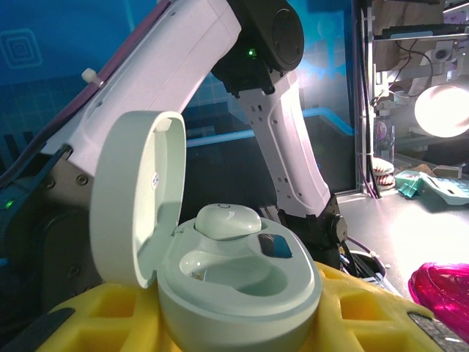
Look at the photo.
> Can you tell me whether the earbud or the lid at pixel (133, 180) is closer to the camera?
lid
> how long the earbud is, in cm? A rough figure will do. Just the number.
2
